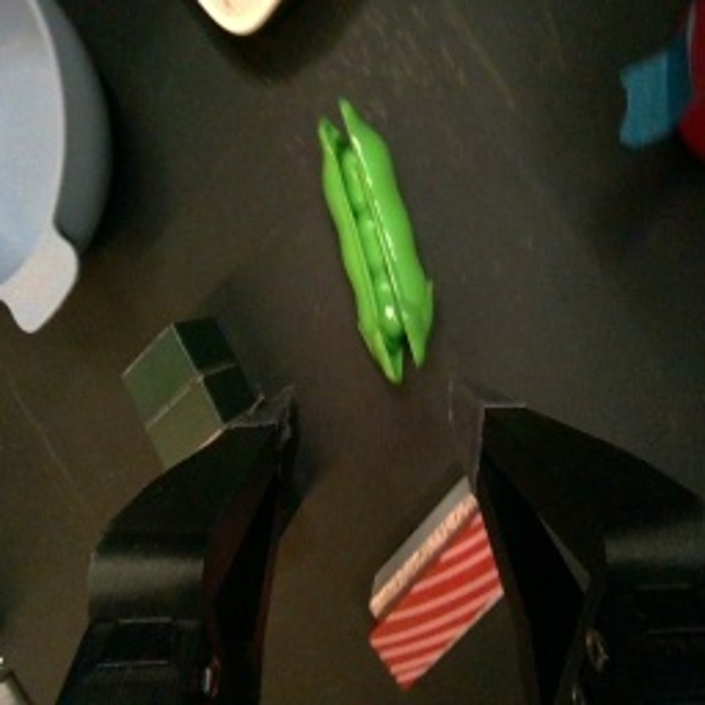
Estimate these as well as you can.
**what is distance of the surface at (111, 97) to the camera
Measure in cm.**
The depth is 24.9 cm.

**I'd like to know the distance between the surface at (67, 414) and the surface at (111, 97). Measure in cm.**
~14.5 cm

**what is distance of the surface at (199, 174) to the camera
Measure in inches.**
About 9.4 in from the camera.

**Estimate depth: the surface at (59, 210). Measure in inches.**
The surface at (59, 210) sits about 8.1 in away.

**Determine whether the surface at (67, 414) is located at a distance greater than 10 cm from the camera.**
Yes

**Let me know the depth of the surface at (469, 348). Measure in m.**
0.222 m or so.

